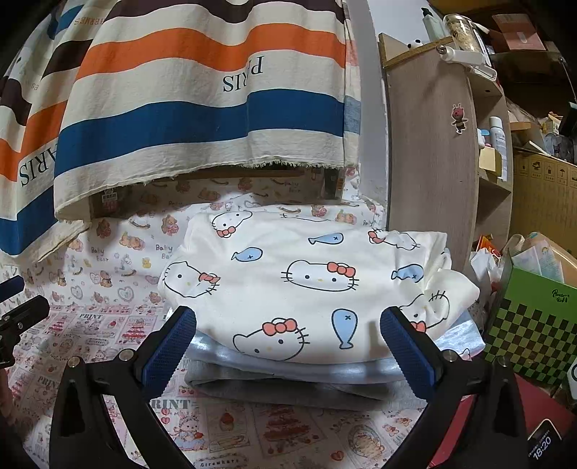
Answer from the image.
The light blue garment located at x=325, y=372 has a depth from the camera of 12.9cm.
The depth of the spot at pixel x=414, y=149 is 34.0cm.
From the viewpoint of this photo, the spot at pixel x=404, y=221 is 39.9cm away.
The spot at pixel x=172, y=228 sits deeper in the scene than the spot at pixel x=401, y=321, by 23.7cm.
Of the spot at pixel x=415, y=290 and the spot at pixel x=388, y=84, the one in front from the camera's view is the spot at pixel x=415, y=290.
